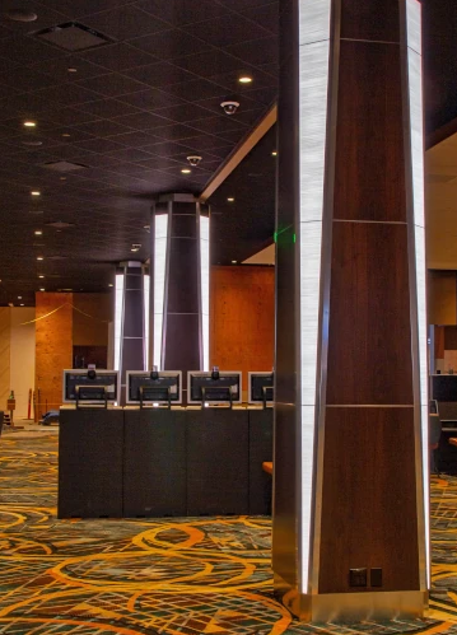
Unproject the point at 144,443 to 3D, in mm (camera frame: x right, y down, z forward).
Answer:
(-833, 1249, 8602)

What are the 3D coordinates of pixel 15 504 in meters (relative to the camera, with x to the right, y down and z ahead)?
(-2.29, 2.01, 9.35)

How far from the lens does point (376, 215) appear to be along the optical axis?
16.8ft

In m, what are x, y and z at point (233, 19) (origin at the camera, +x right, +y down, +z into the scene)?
(0.04, -2.34, 6.71)

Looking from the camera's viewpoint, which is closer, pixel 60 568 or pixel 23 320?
pixel 60 568

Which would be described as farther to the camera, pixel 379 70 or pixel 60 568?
pixel 60 568

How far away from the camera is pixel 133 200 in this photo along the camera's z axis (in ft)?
44.6

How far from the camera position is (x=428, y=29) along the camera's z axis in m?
6.78

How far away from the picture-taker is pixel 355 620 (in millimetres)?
4957

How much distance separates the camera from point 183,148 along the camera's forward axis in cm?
1047

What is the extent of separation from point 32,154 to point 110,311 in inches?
746

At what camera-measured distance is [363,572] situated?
500cm

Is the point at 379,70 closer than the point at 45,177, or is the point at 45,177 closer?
the point at 379,70

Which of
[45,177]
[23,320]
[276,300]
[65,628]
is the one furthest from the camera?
[23,320]

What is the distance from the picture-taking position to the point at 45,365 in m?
28.3

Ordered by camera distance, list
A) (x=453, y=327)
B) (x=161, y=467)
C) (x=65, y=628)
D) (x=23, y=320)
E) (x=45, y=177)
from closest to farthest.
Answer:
(x=65, y=628) < (x=161, y=467) < (x=45, y=177) < (x=453, y=327) < (x=23, y=320)

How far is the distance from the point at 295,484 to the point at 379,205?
1724mm

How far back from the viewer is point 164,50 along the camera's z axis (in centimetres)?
734

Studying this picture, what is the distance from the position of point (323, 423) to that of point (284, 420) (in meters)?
0.39

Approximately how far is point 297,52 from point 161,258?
314 inches

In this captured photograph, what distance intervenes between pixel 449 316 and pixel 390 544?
55.5 ft

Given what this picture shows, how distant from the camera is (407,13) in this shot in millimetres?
5318

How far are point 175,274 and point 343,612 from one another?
27.3ft
